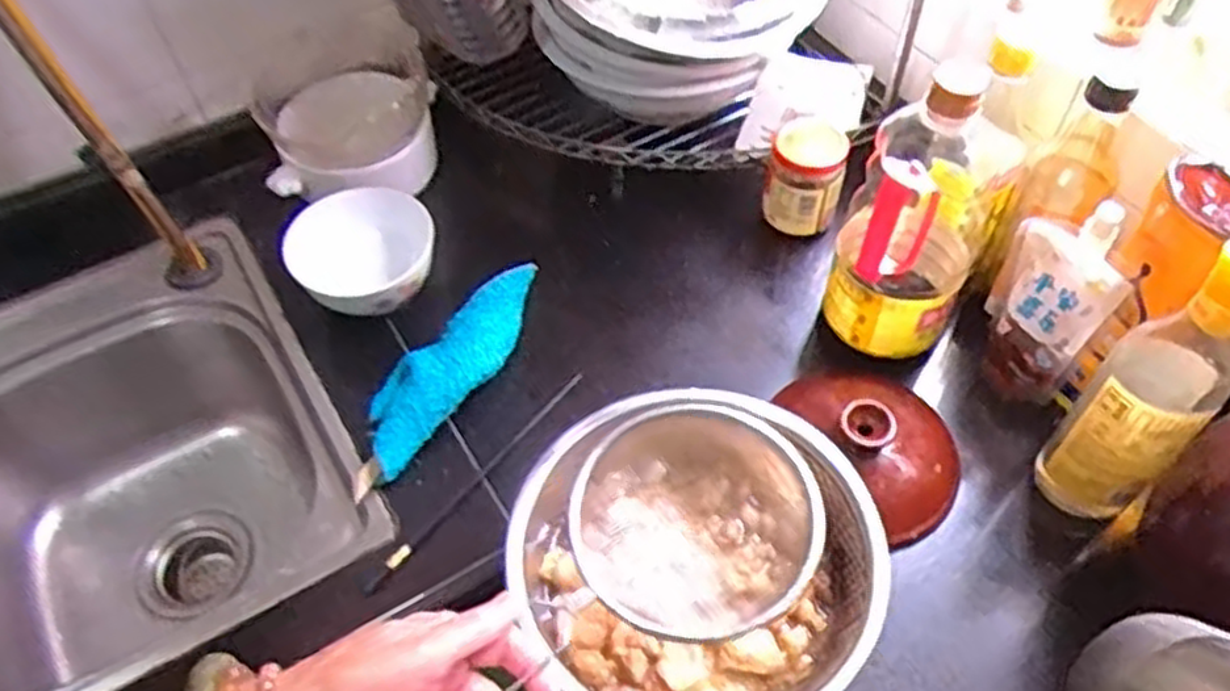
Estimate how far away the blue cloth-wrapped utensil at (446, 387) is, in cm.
74.0
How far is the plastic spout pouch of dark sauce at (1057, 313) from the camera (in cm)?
69.4
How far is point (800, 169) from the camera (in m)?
0.789
